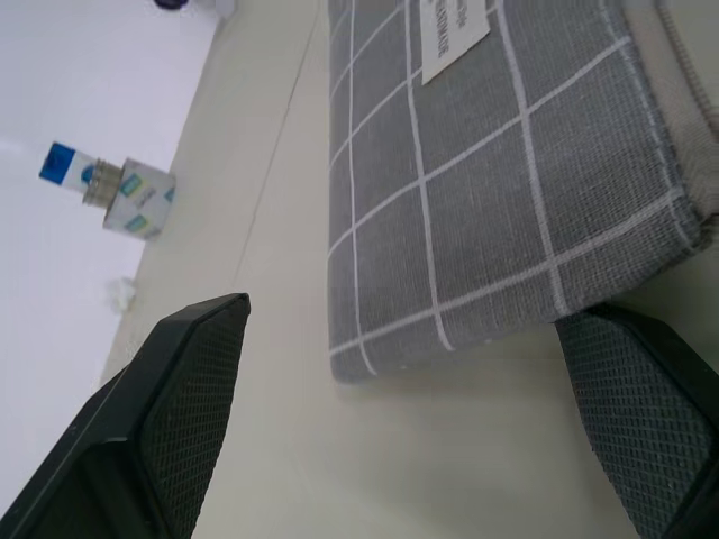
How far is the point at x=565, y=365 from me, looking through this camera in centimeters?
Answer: roughly 8.7 centimetres
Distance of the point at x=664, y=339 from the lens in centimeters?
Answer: roughly 7.1 centimetres
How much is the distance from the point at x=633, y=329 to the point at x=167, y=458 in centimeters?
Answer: roughly 7.5 centimetres
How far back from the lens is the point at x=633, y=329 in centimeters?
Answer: roughly 7.3 centimetres
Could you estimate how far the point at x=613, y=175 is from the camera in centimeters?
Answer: roughly 7.4 centimetres
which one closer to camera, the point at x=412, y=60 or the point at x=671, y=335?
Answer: the point at x=671, y=335
